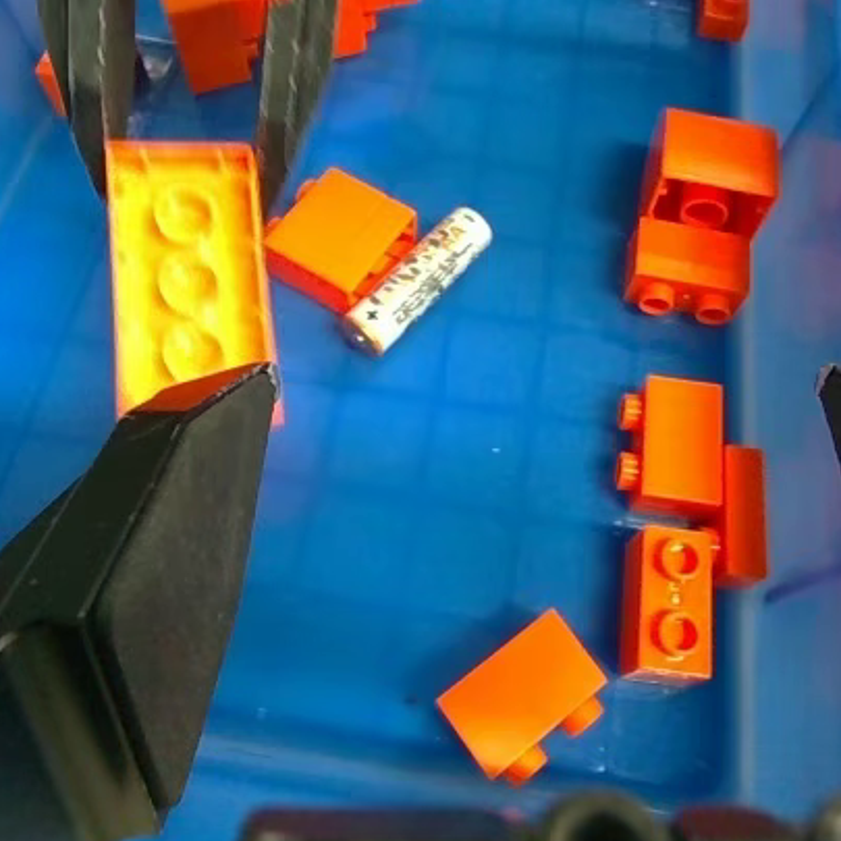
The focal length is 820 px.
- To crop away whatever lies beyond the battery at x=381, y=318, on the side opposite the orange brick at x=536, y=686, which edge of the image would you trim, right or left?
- Left
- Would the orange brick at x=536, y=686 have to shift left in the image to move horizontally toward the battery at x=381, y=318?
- Yes
